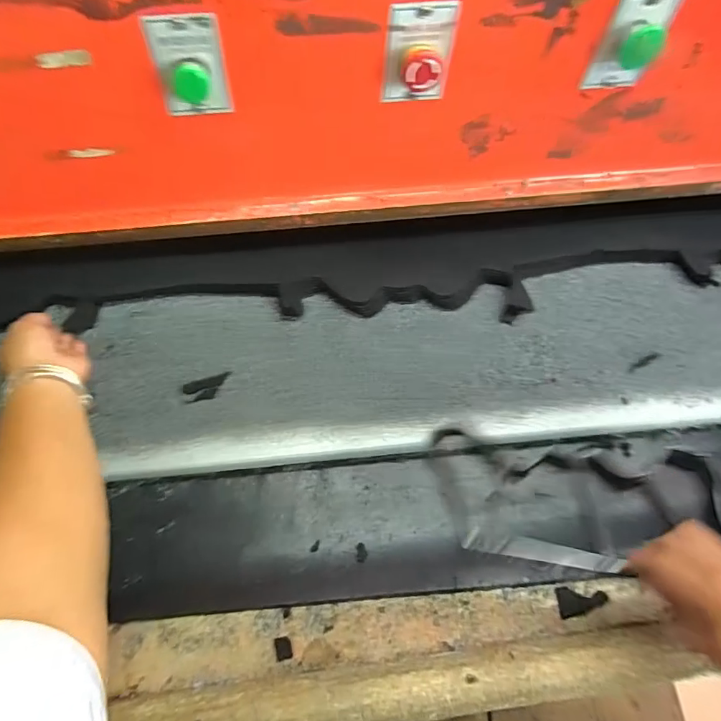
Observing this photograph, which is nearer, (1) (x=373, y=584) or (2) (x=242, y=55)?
(2) (x=242, y=55)

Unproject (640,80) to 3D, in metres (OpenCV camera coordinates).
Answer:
(0.287, -0.291, 0.487)

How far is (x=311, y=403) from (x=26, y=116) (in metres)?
0.410

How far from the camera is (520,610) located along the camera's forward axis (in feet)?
1.566

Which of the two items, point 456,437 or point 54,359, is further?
point 456,437

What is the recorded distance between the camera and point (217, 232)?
0.556m

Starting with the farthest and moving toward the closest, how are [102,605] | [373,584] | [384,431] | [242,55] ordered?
[384,431] > [373,584] > [242,55] > [102,605]

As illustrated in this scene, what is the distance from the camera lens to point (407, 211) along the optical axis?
1.938ft

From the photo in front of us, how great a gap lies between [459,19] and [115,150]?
0.368 m

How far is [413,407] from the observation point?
550mm

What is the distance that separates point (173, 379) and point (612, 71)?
57.3 centimetres

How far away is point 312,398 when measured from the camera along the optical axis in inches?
21.42

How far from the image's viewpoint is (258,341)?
22.37 inches

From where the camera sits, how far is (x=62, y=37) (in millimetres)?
382

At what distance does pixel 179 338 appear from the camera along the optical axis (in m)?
0.558

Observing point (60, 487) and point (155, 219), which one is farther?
point (155, 219)

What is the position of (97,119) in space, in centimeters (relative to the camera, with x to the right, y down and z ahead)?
(-27.1, -24.8, 44.4)

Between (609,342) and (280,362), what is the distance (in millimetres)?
410

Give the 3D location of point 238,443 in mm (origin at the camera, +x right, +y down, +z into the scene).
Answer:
(-134, 89, 500)

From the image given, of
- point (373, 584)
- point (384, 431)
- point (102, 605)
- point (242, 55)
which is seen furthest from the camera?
point (384, 431)

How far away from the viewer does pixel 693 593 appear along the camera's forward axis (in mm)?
374

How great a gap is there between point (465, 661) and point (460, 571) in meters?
0.077

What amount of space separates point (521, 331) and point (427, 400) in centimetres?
15.7
